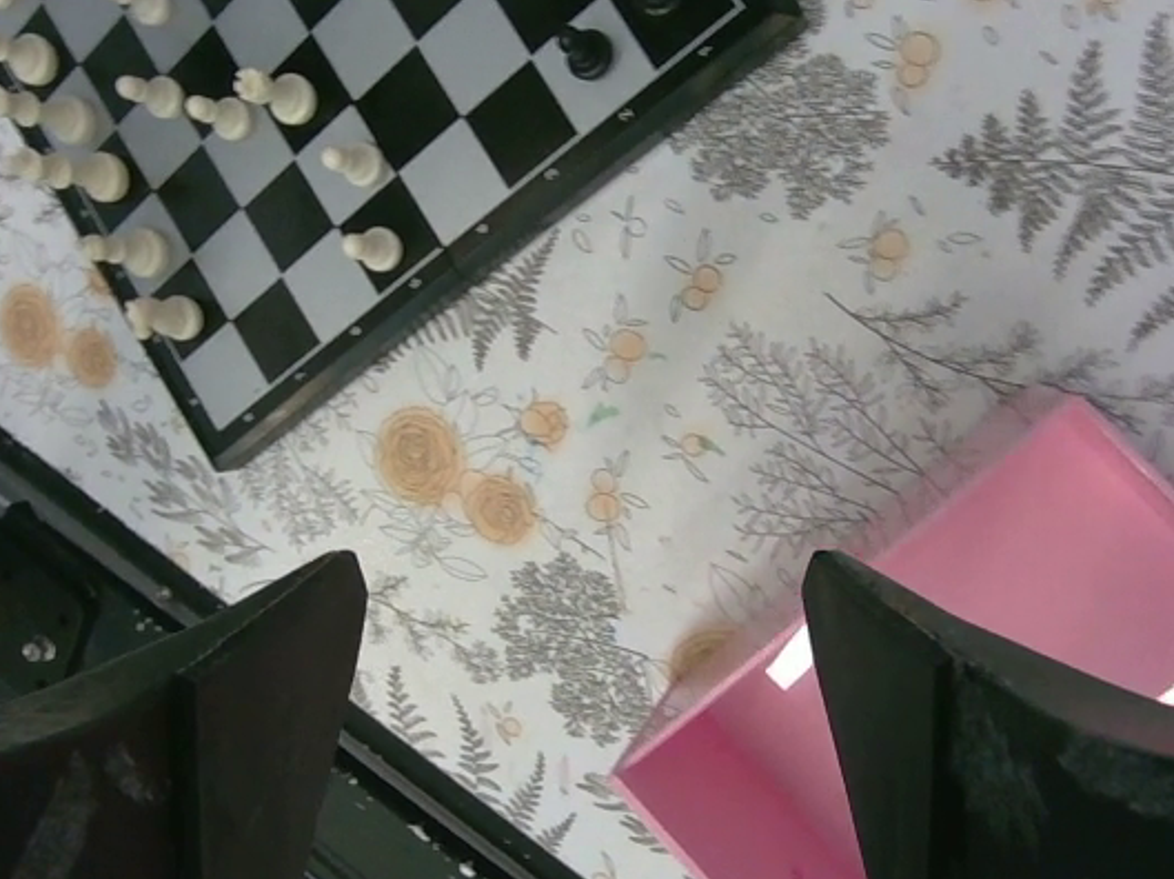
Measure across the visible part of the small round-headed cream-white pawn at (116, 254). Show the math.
Physical span ≈ 3.0 cm
Edge pixels: (85, 254), (167, 254)
Span in the image = 167 - 85 = 82 px
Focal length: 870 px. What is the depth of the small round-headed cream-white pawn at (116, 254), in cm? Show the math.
Depth = focal length × physical span / span in the image = 870 × 3.0 / 82 = 31.8 cm
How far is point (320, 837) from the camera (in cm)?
39.6
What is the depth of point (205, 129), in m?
0.340
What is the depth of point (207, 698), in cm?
9.0
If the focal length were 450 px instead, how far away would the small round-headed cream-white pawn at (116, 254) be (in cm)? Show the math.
Depth = focal length × physical span / span in the image = 450 × 3.0 / 82 = 16.5 cm
